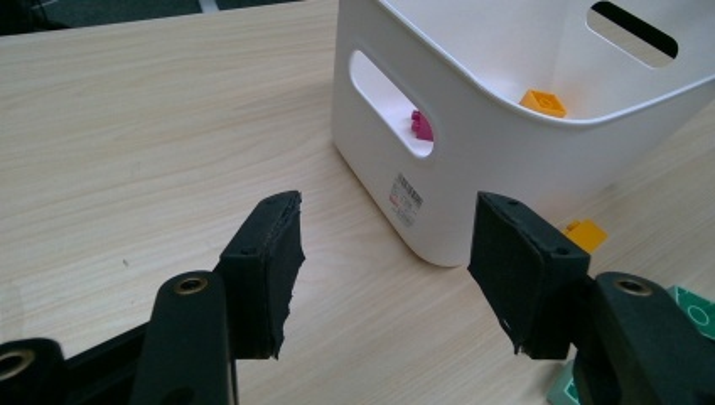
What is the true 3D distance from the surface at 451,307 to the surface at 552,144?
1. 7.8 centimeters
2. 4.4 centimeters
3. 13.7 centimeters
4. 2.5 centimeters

3. 13.7 centimeters

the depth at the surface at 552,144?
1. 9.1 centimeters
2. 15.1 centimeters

2. 15.1 centimeters

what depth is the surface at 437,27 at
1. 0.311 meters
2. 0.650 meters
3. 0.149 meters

1. 0.311 meters

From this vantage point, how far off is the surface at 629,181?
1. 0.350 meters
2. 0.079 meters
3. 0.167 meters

1. 0.350 meters

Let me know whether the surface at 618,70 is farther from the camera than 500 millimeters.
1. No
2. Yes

1. No

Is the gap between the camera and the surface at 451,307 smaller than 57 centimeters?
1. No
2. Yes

2. Yes

